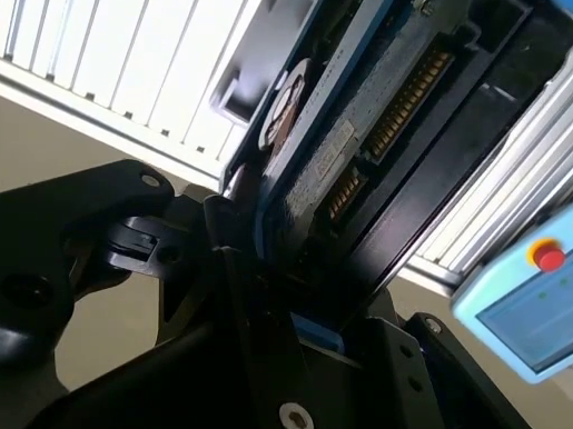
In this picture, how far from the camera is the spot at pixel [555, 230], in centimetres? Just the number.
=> 49.0
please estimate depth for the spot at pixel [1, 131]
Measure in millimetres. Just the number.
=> 1258
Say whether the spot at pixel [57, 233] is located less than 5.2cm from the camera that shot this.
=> No
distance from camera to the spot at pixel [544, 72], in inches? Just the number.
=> 3.4
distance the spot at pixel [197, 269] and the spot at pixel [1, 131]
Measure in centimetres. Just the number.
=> 143.5
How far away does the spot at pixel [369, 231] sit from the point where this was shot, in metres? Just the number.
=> 0.105
